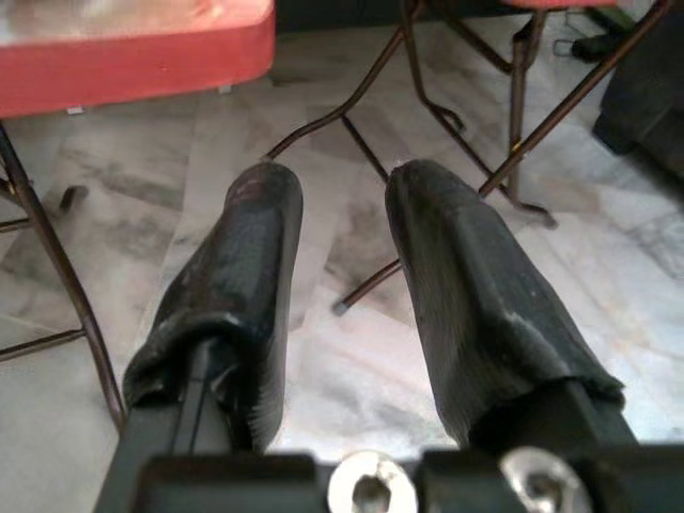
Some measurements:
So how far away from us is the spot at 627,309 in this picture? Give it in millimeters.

Roughly 973 millimeters.

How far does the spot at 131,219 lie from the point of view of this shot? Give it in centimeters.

Roughly 97.5 centimeters.

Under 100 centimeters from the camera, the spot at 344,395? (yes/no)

Yes.

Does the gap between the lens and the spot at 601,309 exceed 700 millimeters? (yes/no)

Yes.

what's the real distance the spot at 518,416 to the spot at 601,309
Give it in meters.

Roughly 1.046 meters.

